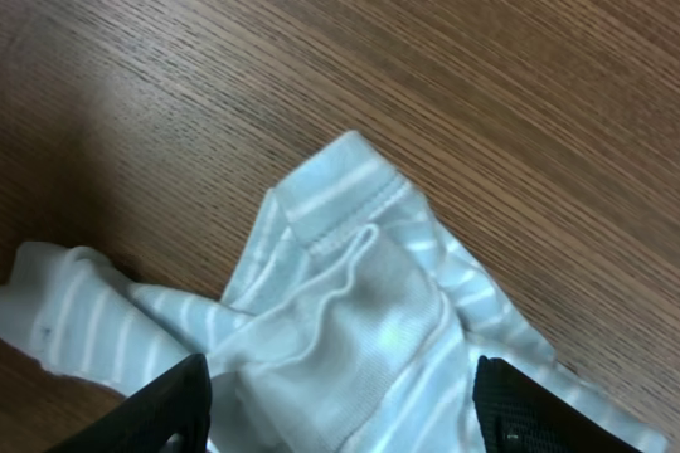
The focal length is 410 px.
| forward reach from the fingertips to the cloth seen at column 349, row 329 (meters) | 0.04 |
